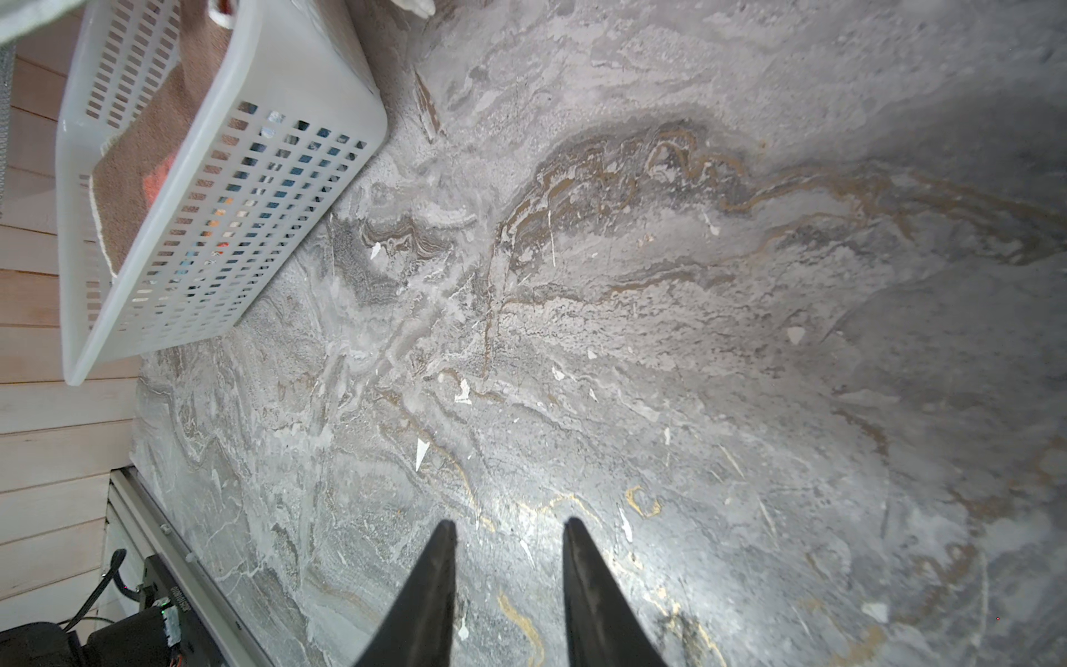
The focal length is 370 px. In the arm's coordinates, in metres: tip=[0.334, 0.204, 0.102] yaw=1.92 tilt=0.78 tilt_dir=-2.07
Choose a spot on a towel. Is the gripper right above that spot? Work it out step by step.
Towel: pixel (128, 179)
Spot straight below the gripper: (612, 461)
Error right in the image ≈ -0.380 m
Error up in the image ≈ 0.188 m
Image right, in the arm's axes = (cos(yaw), sin(yaw)) = (cos(1.92), sin(1.92)) = (-0.342, 0.940)
Image up, in the arm's axes = (-sin(yaw), cos(yaw)) = (-0.940, -0.342)
Move = error right × image right + error up × image up = -0.380 × (-0.342, 0.940) + 0.188 × (-0.940, -0.342) = (-0.047, -0.421) m
Target = tip + move = (0.334, 0.204) + (-0.047, -0.421) = (0.287, -0.217) m
Distance to move = √((-0.047)² + (-0.421)²) = 0.424 m
Lined up (within 0.02 m)? 0.424 ≥ 0.02, so no
